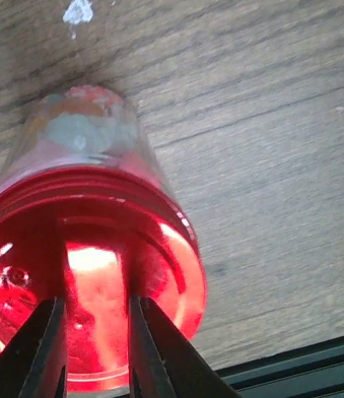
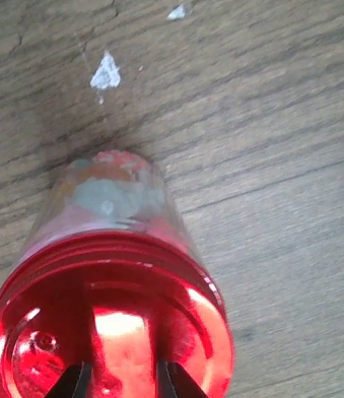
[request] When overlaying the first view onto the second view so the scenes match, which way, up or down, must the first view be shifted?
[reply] Down
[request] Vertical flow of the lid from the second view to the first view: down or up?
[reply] Up
